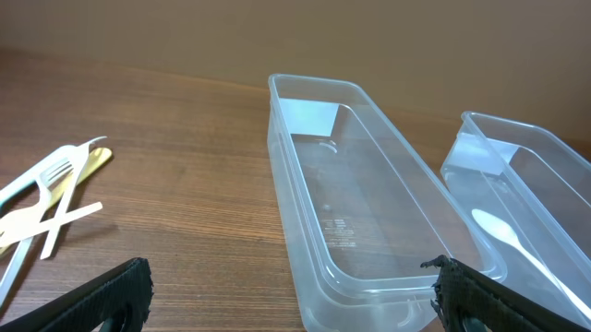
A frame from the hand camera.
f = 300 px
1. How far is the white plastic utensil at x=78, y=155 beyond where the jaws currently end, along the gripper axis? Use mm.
228mm
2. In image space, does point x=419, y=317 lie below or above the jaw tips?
below
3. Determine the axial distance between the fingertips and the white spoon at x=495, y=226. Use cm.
23.6cm
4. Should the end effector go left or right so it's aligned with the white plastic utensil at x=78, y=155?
left
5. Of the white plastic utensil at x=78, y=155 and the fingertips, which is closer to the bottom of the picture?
the fingertips
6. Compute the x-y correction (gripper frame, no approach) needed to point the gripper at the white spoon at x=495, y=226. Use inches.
right by 10.0in, down by 6.4in
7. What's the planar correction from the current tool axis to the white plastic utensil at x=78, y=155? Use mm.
left by 239mm, down by 60mm
